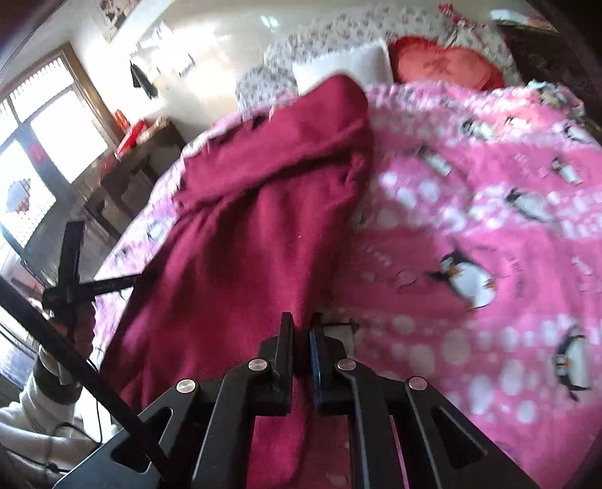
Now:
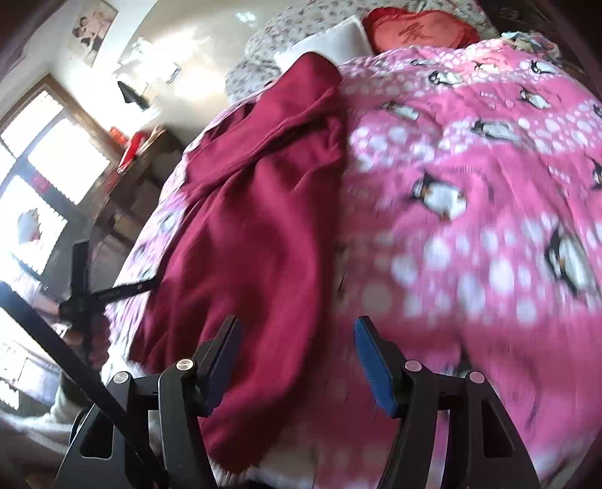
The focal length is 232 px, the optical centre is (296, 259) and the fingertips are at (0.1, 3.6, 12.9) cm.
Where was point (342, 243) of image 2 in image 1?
[356, 318]
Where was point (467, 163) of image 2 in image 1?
[499, 243]
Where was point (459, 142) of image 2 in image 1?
[493, 215]
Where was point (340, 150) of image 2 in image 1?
[356, 192]
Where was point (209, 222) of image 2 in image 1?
[198, 246]
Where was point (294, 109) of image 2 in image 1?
[314, 135]
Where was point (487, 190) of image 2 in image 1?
[516, 281]
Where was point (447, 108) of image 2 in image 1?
[481, 168]
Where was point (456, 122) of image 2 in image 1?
[489, 187]
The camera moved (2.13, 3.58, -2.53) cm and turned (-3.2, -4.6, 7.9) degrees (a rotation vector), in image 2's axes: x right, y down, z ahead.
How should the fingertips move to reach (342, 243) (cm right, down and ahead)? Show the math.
Same point in image 1: (356, 318)
Lens distortion: small
Corrected for the turn = (356, 318) rotated by (3.2, 4.6, -7.9) degrees = (382, 296)
Parallax in y = 296 − 243 = 53 px
Pixels from centre = 296 − 259 = 37 px
Depth = (focal length × move down − pixels from centre × move ahead) / parallax = (232 × 3.58 − 37 × (-2.53)) / 53 = (830.56 − (-93.61)) / 53 = 924.17 / 53 = 17.4 cm
Right of the camera = (x − centre x) × depth / focal length = (342 − 296) × 17.4 / 232 = 3.4 cm
Down from the camera = (y − centre y) × depth / focal length = (243 − 259) × 17.4 / 232 = -1.2 cm
From the fingertips = (right, down, depth) − fingertips = (3.4, -1.2, 17.4) − (0.1, 3.6, 12.9) = (3.3, -4.8, 4.5) cm
Between the fingers? no
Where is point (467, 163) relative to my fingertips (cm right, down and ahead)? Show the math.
Same point in image 1: (499, 243)
Lens distortion: too large to triangulate
Depth ≈ 13.2 cm
Right of the camera ≈ 13.2 cm
Down from the camera ≈ -7.4 cm
From the fingertips = (right, down, depth) − fingertips = (13.2, -7.4, 13.2) − (0.1, 3.6, 12.9) = (13.1, -11.0, 0.3) cm
Between the fingers? no
